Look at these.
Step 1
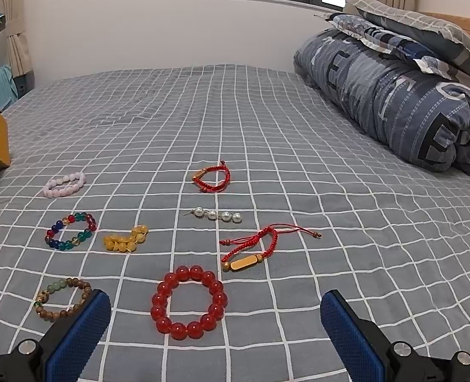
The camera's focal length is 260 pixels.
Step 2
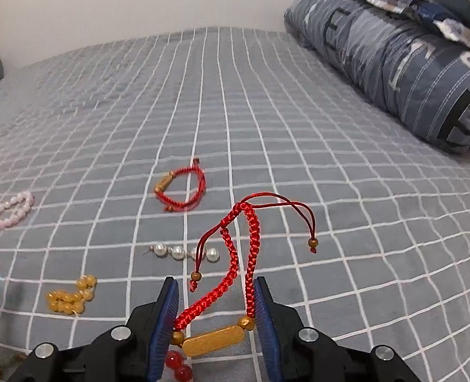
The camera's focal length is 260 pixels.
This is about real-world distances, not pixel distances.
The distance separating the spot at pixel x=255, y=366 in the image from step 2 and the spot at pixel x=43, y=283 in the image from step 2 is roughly 20.8 cm.
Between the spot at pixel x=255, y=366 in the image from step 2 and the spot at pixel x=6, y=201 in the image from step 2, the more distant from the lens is the spot at pixel x=6, y=201 in the image from step 2.
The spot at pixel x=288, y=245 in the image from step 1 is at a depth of 28.8 cm.
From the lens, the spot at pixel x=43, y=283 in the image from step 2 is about 18.7 cm away.
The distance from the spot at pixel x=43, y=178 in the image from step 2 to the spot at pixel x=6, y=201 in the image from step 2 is 6.8 cm.
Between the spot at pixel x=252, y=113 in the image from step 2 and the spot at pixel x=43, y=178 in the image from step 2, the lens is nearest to the spot at pixel x=43, y=178 in the image from step 2.
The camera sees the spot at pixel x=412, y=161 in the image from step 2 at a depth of 35.5 cm.
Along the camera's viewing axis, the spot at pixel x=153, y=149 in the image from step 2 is 36.4 cm out.
